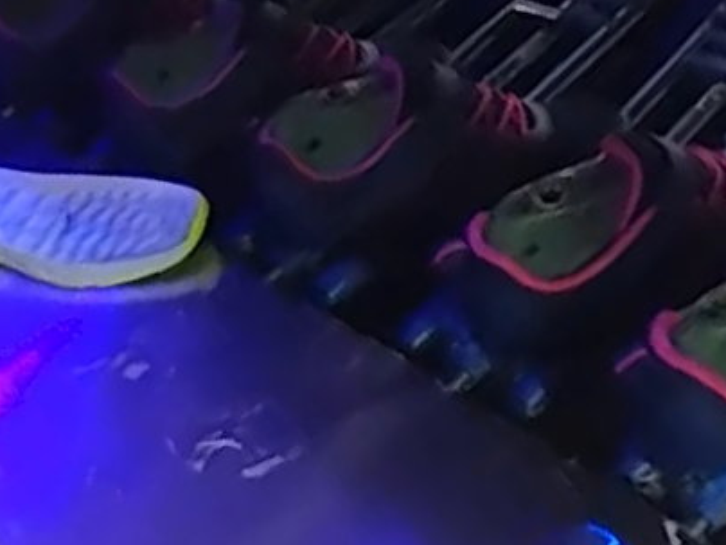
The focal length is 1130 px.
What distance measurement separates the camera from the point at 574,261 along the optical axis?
0.59 m

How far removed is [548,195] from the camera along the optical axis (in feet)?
1.89

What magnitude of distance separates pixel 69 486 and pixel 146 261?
146 mm

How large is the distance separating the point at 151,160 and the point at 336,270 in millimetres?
155

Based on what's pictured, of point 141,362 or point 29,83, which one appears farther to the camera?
point 29,83

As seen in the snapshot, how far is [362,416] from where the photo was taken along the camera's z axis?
0.58 metres

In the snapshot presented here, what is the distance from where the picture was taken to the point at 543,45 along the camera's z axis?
32.47 inches

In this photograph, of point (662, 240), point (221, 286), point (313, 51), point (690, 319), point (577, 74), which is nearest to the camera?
point (690, 319)

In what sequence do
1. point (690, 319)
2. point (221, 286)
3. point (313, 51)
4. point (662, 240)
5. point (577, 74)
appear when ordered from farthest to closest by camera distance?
point (577, 74) → point (313, 51) → point (221, 286) → point (662, 240) → point (690, 319)

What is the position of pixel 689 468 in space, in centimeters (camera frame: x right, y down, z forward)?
(15.7, 9.4, 55.7)

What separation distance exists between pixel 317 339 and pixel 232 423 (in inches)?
2.58

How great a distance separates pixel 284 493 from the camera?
0.55 m

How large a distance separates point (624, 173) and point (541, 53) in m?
0.27

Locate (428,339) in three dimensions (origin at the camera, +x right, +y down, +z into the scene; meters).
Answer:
(0.037, 0.037, 0.642)

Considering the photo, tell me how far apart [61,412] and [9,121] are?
1.103 ft

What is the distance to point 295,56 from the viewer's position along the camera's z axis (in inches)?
28.05

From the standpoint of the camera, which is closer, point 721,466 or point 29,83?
point 721,466

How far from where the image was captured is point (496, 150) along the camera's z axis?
0.67 metres

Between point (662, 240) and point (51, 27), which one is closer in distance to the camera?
point (662, 240)

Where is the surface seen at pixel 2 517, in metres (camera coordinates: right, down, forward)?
(-0.175, 0.118, 0.550)

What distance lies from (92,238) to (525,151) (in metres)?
0.26

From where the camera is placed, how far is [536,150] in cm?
68.2

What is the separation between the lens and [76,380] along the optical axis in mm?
600
